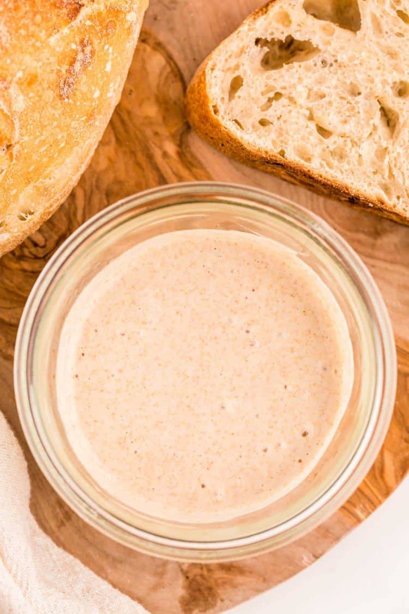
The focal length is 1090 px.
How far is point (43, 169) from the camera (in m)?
0.264
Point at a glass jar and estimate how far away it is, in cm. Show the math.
Location: (216, 216)
Edges: (54, 256), (360, 480)
Size in the image = √((360 - 54)² + (480 - 256)²) = 379 px
Actual size ≈ 10.3 cm
Depth = focal length · actual size / size in the image = 1090 · 10.3 / 379 = 29.6 cm
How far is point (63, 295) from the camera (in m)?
0.297
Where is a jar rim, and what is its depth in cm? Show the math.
Location: (314, 506)
Edges: (112, 537), (314, 215)
Size in the image = √((314 - 112)² + (537 - 215)²) = 380 px
Actual size ≈ 10.3 cm
Depth = focal length · actual size / size in the image = 1090 · 10.3 / 380 = 29.5 cm
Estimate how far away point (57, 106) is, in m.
0.256
